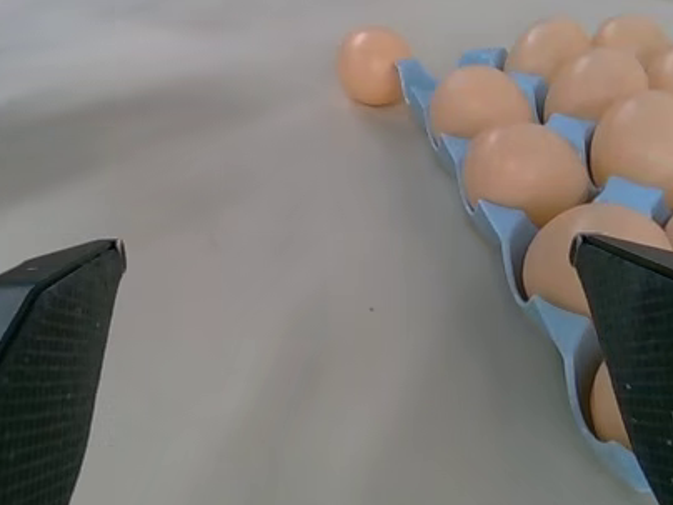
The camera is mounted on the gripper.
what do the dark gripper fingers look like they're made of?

They look like black plastic or rubber with a fine grid texture on the inner faces.

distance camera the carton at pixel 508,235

approx. 217 millimetres

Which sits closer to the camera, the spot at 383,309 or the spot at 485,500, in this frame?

the spot at 485,500

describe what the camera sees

A light blue carton of brown eggs sits on a pale grey surface with one egg loose beyond it, and dark gripper fingers show at the left and right edges.

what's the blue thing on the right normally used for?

It's normally used to hold and protect eggs during storage or transport.

